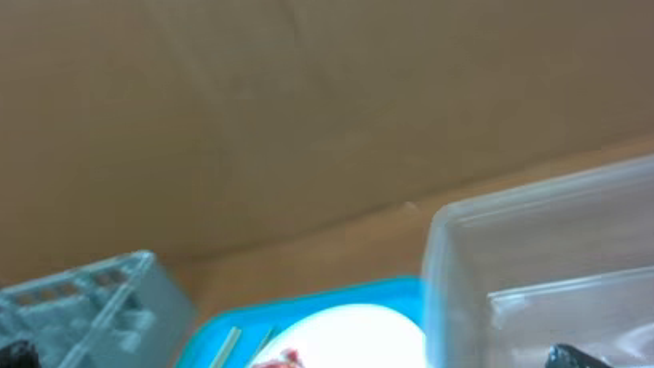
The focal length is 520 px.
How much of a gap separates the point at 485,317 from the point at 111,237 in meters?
0.588

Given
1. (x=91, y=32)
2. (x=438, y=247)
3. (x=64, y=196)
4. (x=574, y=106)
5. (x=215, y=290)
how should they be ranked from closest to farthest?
(x=438, y=247)
(x=574, y=106)
(x=91, y=32)
(x=215, y=290)
(x=64, y=196)

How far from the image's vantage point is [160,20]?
59.7cm

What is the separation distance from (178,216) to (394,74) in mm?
376

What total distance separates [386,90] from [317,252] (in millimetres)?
229

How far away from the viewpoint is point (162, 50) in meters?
0.618

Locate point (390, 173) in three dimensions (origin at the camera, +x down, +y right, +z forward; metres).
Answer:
(-0.013, 0.079, 0.658)

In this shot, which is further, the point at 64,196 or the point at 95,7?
the point at 64,196

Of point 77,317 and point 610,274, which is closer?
point 610,274

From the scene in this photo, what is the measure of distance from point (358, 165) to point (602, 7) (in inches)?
12.04

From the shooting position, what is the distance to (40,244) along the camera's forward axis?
0.834 metres

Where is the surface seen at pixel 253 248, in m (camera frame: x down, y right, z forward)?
(0.095, -0.109, 0.757)

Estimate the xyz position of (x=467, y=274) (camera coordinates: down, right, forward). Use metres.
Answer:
(0.076, 0.118, 0.448)

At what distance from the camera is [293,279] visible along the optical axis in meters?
0.656

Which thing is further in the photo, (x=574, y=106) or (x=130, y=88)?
(x=130, y=88)

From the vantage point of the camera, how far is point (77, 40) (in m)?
0.627

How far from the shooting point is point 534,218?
0.430 m

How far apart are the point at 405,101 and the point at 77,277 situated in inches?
19.31

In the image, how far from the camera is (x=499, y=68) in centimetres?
57.0

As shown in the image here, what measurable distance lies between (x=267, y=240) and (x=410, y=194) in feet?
0.712

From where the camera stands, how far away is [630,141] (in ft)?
1.941

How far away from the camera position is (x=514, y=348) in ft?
1.389

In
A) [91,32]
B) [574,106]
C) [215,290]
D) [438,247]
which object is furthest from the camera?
[215,290]
